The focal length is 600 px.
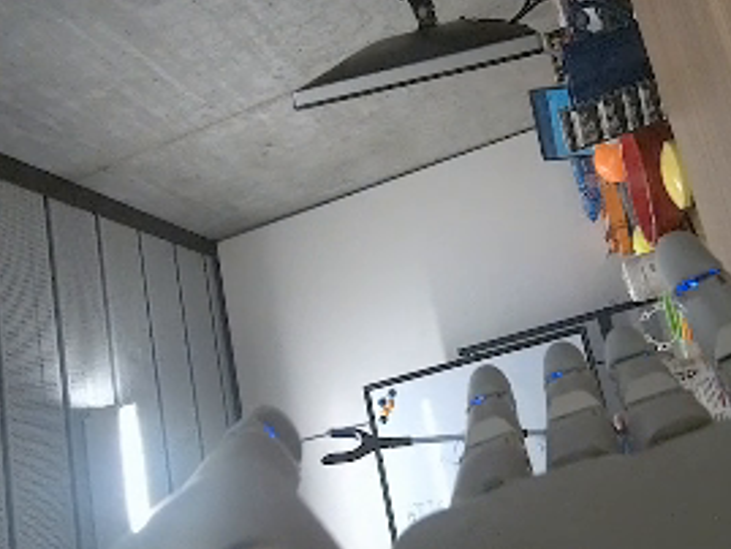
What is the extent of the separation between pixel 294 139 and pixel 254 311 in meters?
0.789

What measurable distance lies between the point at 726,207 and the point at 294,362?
218.0 cm

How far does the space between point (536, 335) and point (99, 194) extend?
1528 millimetres

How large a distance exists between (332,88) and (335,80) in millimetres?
12

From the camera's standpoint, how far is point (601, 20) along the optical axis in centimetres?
80.7

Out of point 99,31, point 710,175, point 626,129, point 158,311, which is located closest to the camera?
point 710,175

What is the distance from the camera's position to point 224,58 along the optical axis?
5.349ft

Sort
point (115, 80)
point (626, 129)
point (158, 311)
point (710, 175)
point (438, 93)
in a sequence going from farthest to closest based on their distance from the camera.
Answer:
point (158, 311) → point (438, 93) → point (115, 80) → point (626, 129) → point (710, 175)

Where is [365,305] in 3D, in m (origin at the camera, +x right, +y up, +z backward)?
(0.011, -0.118, -2.411)

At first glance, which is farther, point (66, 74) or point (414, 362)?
point (414, 362)

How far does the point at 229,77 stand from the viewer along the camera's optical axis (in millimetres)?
1706

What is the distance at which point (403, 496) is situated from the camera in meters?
2.159

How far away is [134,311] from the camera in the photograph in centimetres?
212.7

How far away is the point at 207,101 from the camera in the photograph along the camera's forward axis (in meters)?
1.787

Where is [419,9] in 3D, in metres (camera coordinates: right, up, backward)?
(0.104, 0.437, -1.103)

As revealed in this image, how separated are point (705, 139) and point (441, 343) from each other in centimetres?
192.1

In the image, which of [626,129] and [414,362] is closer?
[626,129]

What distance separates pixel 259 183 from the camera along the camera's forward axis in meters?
2.286

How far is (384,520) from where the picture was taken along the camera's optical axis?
7.339ft

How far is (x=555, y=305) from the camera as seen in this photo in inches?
85.64

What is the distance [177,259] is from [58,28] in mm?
1067

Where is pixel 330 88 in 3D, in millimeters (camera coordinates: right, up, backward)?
(-47, 249, -902)
